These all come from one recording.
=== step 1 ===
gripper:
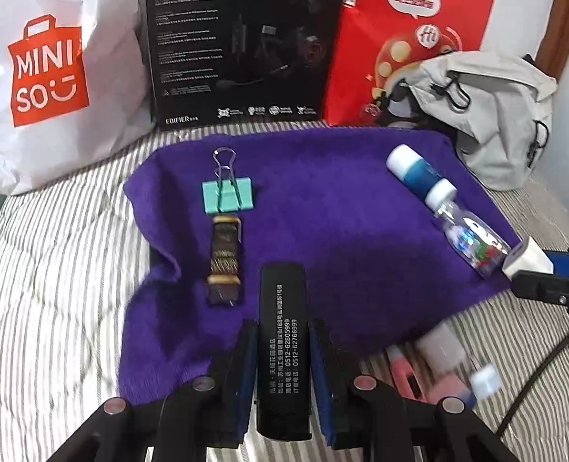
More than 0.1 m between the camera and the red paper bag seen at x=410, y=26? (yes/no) yes
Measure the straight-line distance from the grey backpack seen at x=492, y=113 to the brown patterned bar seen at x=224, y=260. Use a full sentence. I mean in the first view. A straight line from the grey backpack seen at x=492, y=113 to the brown patterned bar seen at x=224, y=260 would be 0.348 m long.
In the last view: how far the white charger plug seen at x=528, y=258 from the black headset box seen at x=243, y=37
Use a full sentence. A string stretched from the white charger plug seen at x=528, y=258 to the black headset box seen at x=243, y=37 would measure 0.324 m.
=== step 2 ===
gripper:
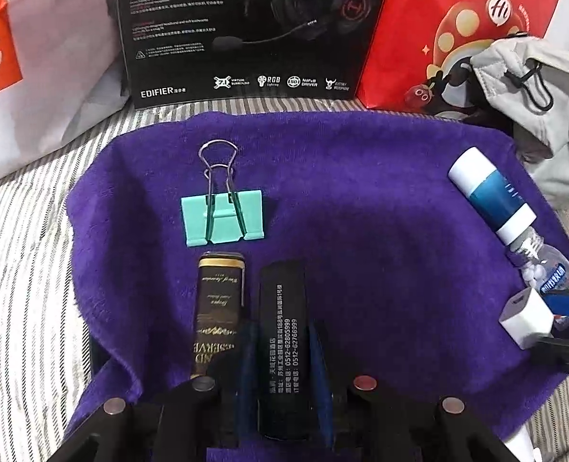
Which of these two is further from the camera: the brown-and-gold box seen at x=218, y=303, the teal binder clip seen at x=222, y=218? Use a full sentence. Comparing the brown-and-gold box seen at x=218, y=303 with the teal binder clip seen at x=222, y=218, the object at greater depth is the teal binder clip.
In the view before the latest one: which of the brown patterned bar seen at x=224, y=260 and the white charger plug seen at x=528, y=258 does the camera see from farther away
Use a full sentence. Between the brown patterned bar seen at x=224, y=260 and the white charger plug seen at x=528, y=258, the more distant from the lens is the brown patterned bar.
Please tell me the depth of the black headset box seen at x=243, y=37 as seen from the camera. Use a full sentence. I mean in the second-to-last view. From the lens, the black headset box seen at x=243, y=37 is about 0.264 m away.
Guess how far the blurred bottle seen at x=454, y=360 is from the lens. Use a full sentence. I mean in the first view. The distance from the camera to the blurred bottle seen at x=454, y=360 comes out to 0.162 m.
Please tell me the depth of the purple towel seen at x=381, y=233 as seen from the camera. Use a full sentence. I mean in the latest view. Looking through the camera, the purple towel seen at x=381, y=233 is about 0.171 m away.
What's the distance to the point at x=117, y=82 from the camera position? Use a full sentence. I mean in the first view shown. The z-distance from the camera to the point at x=117, y=82 is 0.232 m.
